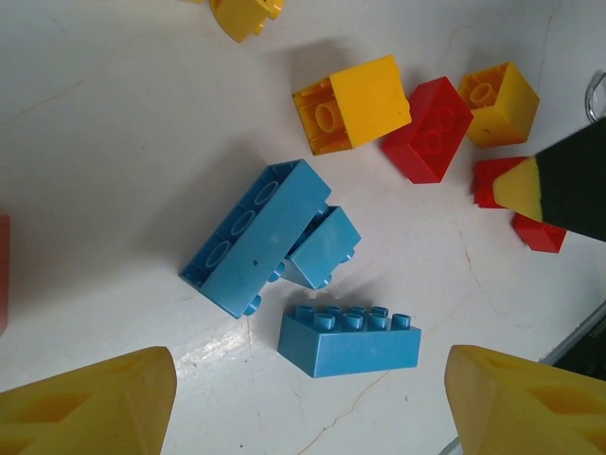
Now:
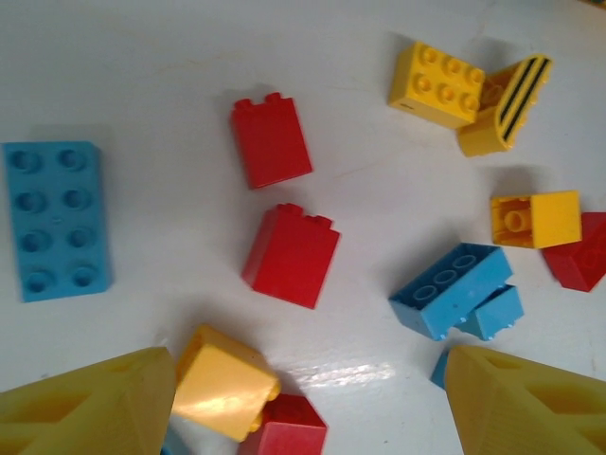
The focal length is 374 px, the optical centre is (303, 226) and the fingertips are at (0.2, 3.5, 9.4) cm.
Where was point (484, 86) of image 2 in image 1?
out of view
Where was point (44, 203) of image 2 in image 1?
out of view
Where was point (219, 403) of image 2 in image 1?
out of view
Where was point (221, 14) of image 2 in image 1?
out of view
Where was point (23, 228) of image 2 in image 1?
out of view
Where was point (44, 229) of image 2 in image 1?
out of view
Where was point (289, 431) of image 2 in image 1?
out of view
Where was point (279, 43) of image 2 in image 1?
out of view
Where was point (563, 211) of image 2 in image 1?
[381, 89]
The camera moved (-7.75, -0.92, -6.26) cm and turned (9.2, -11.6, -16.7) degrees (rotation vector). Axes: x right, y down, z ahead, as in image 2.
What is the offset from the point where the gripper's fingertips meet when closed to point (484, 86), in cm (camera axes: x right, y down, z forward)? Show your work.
Match in image 1: out of view, so can't triangulate
Depth by eye: about 23.0 cm
Right of the camera: about 11.3 cm
Down from the camera: about -8.7 cm
From the fingertips = (right, down, depth) - fingertips = (11.3, -8.7, 23.0) - (0.2, 3.5, 9.4) = (11.1, -12.2, 13.6) cm
Between the fingers? no
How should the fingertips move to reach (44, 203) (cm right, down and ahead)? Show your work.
Match in image 1: out of view, so can't triangulate
Depth by eye: about 14.7 cm
Right of the camera: about -10.4 cm
Down from the camera: about -0.9 cm
From the fingertips = (right, down, depth) - fingertips = (-10.4, -0.9, 14.7) - (0.2, 3.5, 9.4) = (-10.6, -4.4, 5.3) cm
Between the fingers? no
